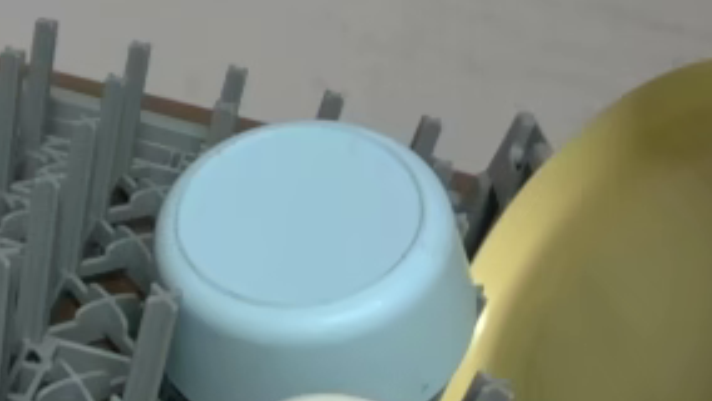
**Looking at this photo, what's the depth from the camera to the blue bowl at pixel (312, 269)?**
approximately 0.249 meters

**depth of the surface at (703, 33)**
approximately 0.615 meters

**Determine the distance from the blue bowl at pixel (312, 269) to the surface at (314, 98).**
approximately 0.383 meters

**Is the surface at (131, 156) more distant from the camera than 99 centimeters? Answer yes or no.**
no

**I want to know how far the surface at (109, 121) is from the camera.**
approximately 0.428 meters

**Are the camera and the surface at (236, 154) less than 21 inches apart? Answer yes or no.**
yes

